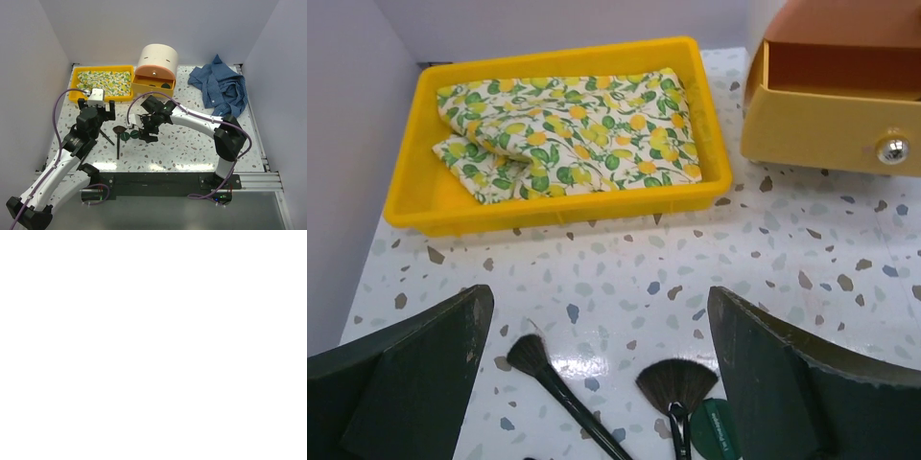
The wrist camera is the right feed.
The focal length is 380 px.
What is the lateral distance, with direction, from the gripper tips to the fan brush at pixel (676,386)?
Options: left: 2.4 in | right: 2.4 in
right: 2.4 in
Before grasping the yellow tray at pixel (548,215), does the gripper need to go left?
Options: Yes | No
Yes
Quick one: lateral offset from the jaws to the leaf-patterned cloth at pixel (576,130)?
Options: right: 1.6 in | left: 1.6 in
left: 1.6 in
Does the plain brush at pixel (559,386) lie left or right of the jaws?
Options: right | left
left
